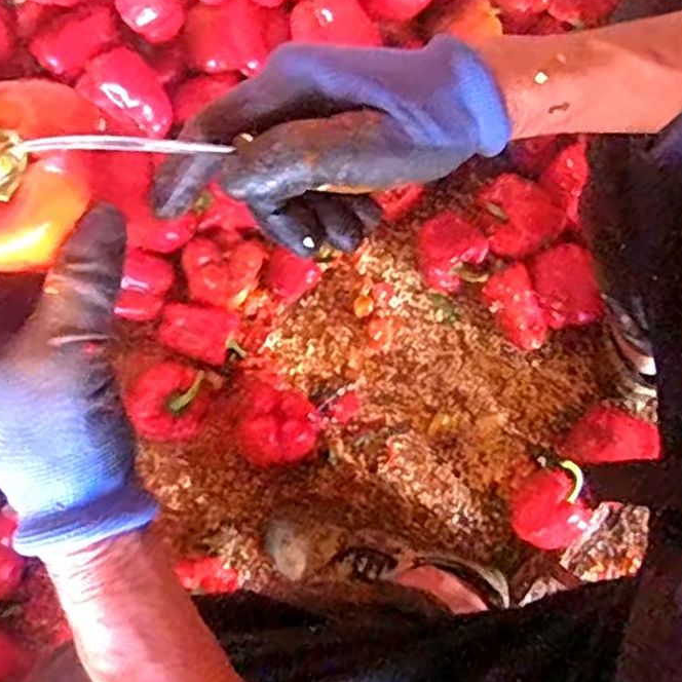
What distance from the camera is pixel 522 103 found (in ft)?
1.097

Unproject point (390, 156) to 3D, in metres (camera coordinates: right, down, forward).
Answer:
(0.021, -0.077, 0.310)

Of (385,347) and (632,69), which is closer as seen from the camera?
(632,69)

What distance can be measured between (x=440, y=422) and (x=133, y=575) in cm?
57.6

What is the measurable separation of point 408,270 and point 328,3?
0.303 metres

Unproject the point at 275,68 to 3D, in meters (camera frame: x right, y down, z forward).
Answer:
(-0.027, -0.113, 0.310)

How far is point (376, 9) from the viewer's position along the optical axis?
2.589 feet

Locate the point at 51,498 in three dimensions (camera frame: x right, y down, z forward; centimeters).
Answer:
(-11.4, 6.2, 29.2)

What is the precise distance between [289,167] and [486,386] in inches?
23.72

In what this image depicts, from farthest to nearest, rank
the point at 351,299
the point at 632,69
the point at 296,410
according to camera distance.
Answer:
the point at 351,299 → the point at 296,410 → the point at 632,69

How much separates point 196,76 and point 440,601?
624 mm

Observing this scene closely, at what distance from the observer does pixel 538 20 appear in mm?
872

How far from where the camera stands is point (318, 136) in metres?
0.297

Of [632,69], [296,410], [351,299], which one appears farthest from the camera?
[351,299]

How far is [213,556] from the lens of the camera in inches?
31.36

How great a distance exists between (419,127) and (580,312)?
562 mm

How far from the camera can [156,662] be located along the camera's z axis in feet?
0.976

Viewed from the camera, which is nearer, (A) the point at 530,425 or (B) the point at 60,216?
(B) the point at 60,216

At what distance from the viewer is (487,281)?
0.834 m

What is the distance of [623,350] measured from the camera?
0.788m

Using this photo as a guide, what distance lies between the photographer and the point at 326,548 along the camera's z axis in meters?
0.761

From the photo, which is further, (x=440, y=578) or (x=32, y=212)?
(x=440, y=578)

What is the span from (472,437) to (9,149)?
2.139 ft
